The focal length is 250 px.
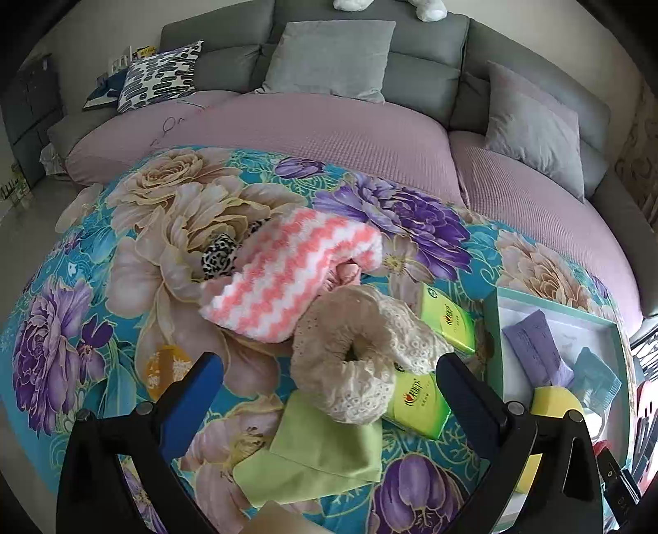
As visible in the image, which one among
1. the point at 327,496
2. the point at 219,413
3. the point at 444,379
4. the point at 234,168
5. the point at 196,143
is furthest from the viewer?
the point at 196,143

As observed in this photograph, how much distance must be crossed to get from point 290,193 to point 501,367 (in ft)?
0.960

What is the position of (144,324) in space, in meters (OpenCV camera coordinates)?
(-0.171, 0.039, 0.189)

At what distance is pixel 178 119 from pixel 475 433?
861 millimetres

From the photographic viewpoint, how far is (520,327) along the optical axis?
0.201 m

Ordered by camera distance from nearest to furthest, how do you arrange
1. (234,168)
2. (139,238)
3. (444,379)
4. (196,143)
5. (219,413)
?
(444,379), (219,413), (139,238), (234,168), (196,143)

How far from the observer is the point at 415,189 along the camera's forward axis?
342 mm

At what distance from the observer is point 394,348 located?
0.136m

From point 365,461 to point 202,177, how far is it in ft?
1.245

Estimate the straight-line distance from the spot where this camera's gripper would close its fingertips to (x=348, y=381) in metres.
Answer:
0.024

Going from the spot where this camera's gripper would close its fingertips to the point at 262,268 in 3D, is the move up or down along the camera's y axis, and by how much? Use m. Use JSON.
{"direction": "up", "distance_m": 0.044}

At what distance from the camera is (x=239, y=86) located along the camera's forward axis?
748mm

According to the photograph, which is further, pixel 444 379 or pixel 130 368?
pixel 130 368

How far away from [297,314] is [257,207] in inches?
6.56

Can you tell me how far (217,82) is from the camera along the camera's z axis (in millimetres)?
724

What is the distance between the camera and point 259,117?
464mm

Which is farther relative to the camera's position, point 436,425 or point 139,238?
point 139,238

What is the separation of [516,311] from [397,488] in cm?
21.5

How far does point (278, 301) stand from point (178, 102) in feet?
3.098

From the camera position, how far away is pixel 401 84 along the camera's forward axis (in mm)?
602

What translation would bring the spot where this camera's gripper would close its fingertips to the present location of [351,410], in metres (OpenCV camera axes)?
(0.014, 0.038, 0.000)

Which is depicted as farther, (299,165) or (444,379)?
(299,165)

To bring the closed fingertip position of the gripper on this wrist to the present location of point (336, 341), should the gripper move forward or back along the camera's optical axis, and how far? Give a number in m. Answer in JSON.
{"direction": "forward", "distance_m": 0.039}

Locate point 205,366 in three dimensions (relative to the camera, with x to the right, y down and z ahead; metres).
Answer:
(-0.050, 0.034, 0.090)

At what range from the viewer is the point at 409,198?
0.315 metres

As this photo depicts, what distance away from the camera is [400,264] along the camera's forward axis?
247mm

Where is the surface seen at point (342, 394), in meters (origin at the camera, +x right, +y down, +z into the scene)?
(0.008, 0.063, 0.131)
